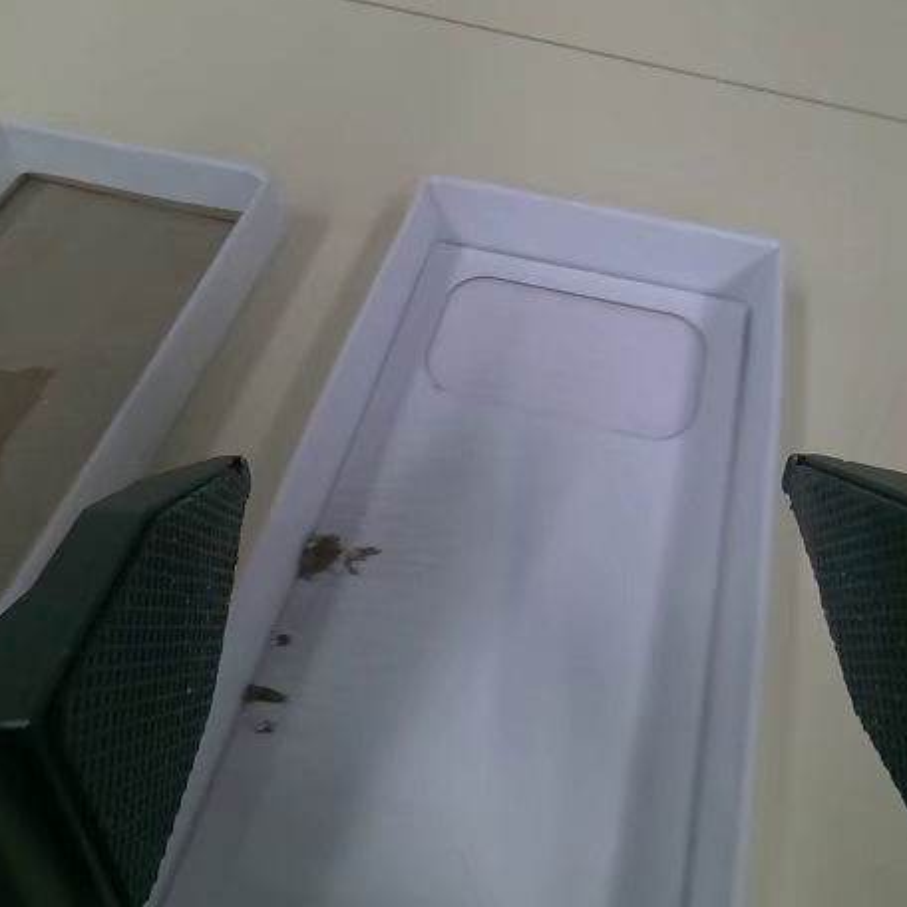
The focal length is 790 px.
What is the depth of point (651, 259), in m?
0.22
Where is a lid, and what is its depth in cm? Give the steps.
Position in the image: (563, 551)
Endpoints: (260, 538), (769, 586)
Size in the image = sqrt((769 - 260)^2 + (586 - 538)^2) = 511 px
Real size: about 11.0 cm
Distance = focal length * real size / size in the image = 790 * 11.0 / 511 = 17.0 cm
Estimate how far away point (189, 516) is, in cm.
8.1
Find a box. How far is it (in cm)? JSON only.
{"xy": [4, 450], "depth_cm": 19.9}
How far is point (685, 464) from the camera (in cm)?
19.3
